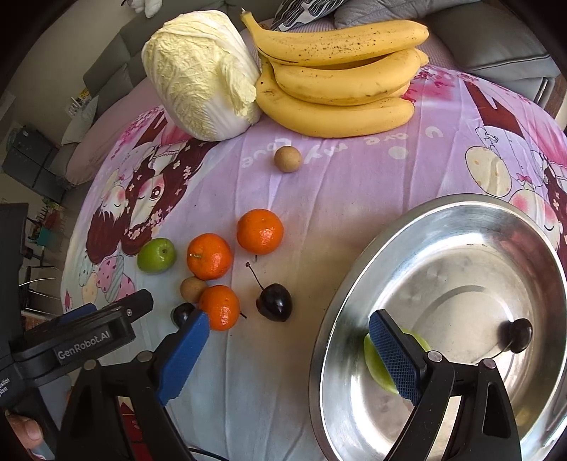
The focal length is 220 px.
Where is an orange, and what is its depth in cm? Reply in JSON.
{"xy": [220, 307], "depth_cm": 15.1}
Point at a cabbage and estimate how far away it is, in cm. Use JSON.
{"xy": [201, 74], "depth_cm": 12.9}
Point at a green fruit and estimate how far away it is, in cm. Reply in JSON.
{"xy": [375, 365], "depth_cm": 11.2}
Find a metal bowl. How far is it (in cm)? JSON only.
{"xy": [442, 209], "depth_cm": 11.7}
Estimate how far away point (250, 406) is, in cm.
14.2
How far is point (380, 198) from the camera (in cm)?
15.9
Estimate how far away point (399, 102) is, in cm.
16.2
